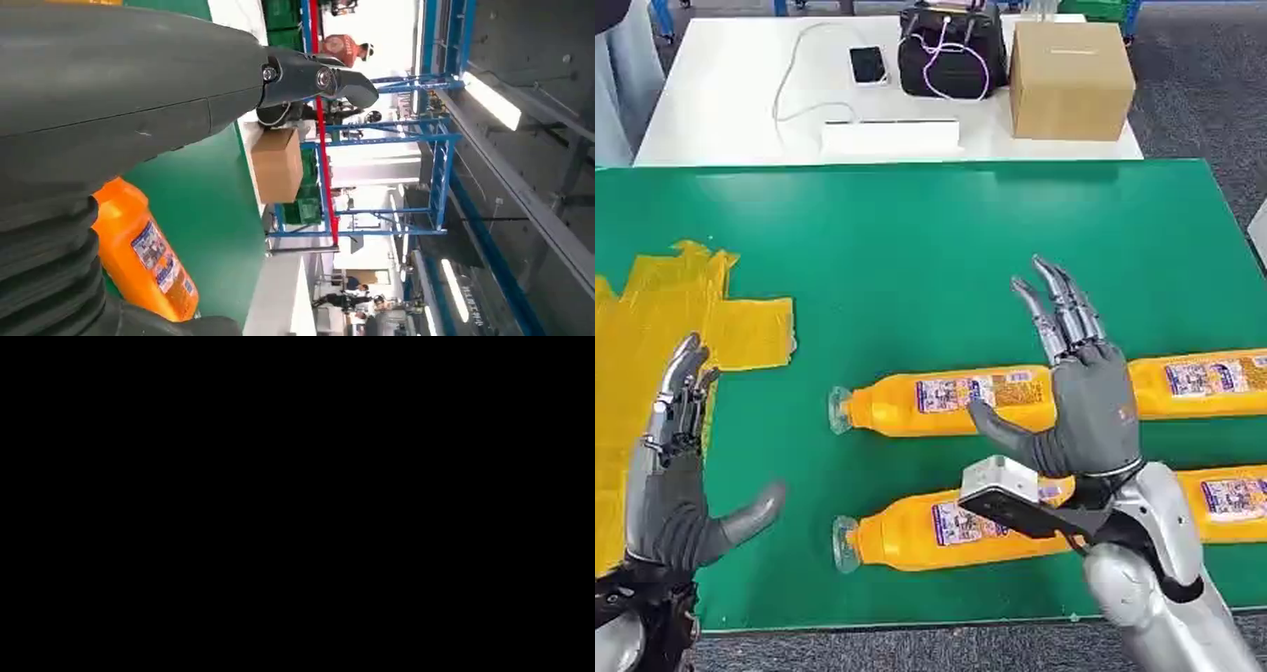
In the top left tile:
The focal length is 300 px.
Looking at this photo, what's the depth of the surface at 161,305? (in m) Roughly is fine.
0.39 m

